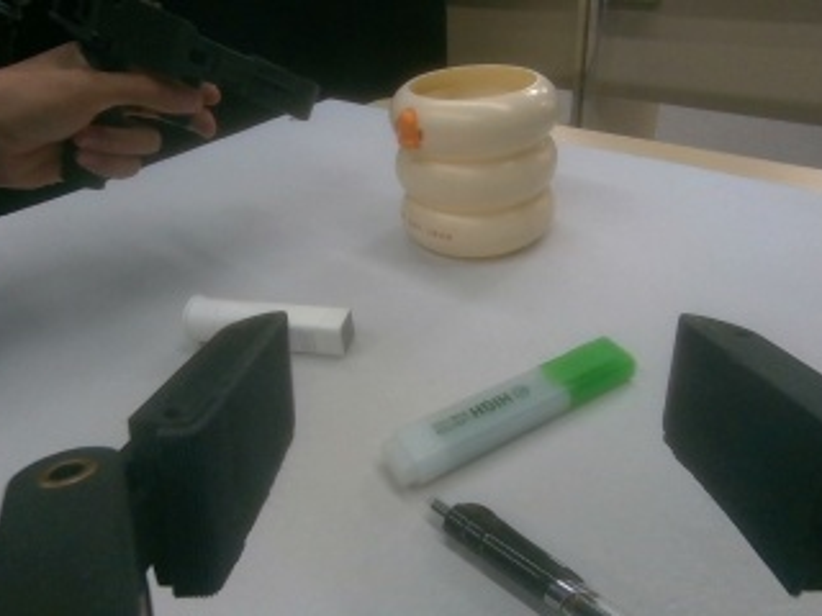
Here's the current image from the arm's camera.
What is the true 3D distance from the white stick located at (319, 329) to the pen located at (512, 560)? 150 millimeters.
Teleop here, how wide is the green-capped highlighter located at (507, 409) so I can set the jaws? 22 millimeters.
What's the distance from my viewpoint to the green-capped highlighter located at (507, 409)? 234 millimeters.
